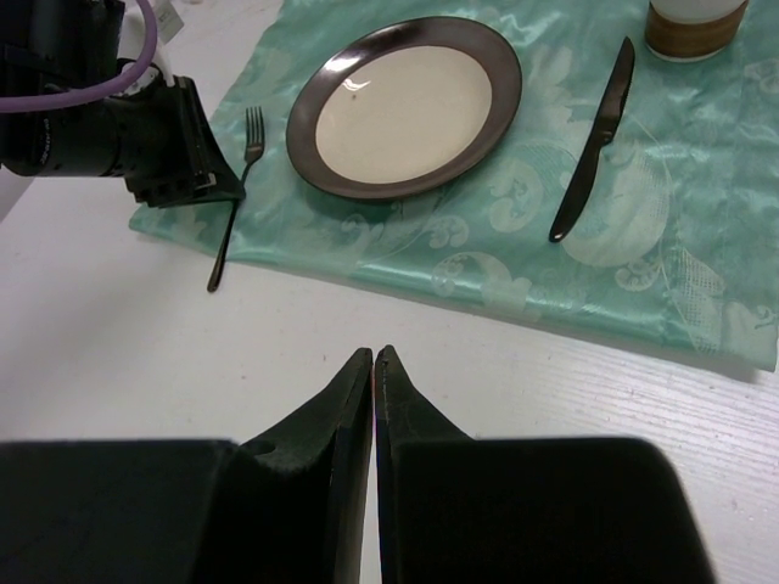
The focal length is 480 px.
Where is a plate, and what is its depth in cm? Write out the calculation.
Location: (412, 104)
Opposite edges: (293, 165), (515, 54)
Size in the image = √((515 - 293)² + (165 - 54)²) = 248 px
Real size ≈ 21.9 cm
Distance from the camera = focal length × real size / size in the image = 480 × 21.9 / 248 = 42.4 cm
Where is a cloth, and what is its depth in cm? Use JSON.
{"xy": [666, 262], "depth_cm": 32.1}
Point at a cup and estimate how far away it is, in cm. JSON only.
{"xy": [685, 29], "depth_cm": 37.3}
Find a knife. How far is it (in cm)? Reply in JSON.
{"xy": [612, 104], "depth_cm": 39.5}
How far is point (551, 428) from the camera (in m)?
0.308
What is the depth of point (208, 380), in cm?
40.5
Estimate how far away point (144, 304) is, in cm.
46.6
